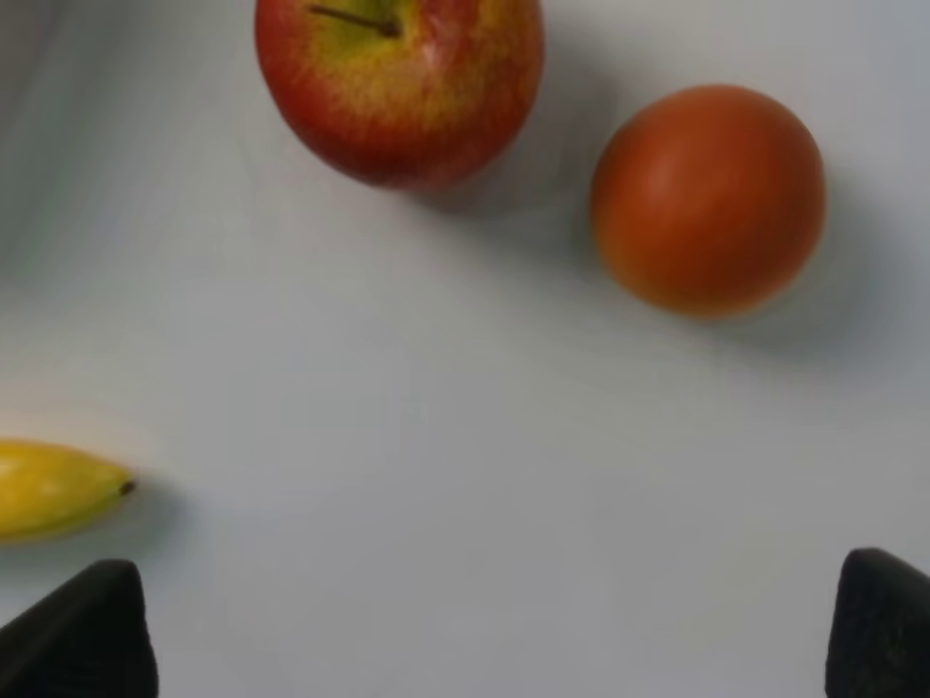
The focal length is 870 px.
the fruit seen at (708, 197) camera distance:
22.6 cm
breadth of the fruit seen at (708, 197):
6.2 cm
